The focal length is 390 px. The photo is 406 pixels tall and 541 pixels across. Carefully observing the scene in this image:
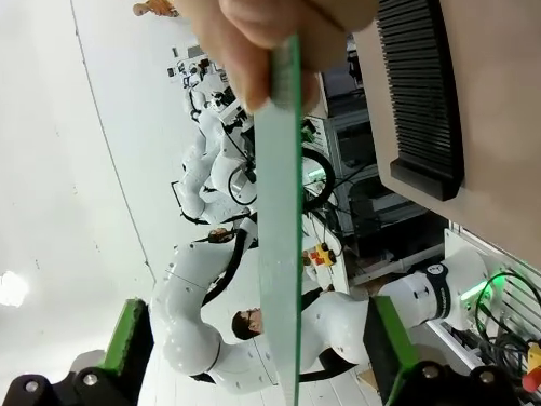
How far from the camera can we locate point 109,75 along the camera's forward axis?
412.0cm

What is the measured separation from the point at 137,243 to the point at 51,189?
1319mm

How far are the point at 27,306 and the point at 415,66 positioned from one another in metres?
5.583

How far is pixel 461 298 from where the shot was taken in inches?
29.93

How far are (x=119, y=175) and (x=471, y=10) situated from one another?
4572mm

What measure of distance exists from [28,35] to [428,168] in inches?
187.39

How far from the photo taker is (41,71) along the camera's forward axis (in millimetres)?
3851

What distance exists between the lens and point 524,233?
18.47 inches

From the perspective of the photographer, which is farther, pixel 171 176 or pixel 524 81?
pixel 171 176

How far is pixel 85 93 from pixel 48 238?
191.7 centimetres

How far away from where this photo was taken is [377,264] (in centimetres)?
232.4

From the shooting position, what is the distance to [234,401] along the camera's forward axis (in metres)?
3.030

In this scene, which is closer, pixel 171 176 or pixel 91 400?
pixel 91 400

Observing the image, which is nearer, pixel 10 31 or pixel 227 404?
pixel 227 404

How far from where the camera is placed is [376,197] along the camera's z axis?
7.255ft

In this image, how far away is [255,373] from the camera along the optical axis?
73.5cm

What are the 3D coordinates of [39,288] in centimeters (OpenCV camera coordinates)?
(-311.8, 118.6, 454.4)

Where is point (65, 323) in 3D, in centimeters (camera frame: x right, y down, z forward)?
(-265.9, 159.5, 442.7)

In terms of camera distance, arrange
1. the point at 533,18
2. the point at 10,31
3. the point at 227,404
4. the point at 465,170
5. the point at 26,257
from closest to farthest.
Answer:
the point at 533,18 < the point at 465,170 < the point at 227,404 < the point at 10,31 < the point at 26,257

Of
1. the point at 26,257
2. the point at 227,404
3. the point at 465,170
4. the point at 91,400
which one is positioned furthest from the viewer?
the point at 26,257

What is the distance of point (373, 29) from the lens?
708 millimetres

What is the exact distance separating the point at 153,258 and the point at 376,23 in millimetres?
4725

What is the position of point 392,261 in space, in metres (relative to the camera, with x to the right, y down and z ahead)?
(0.759, 0.364, 2.317)
